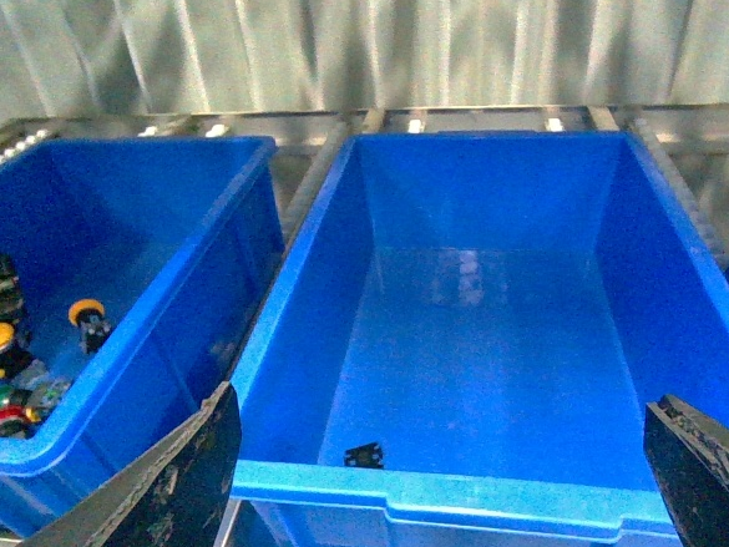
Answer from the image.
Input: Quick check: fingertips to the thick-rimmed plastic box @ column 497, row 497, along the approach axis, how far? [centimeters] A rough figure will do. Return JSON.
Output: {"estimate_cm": 10}
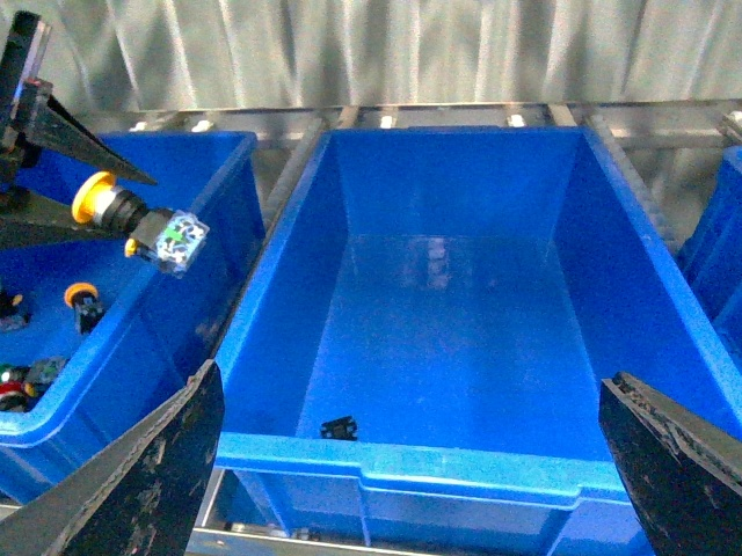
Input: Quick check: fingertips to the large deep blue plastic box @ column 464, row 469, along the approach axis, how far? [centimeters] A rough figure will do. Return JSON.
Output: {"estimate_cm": 10}
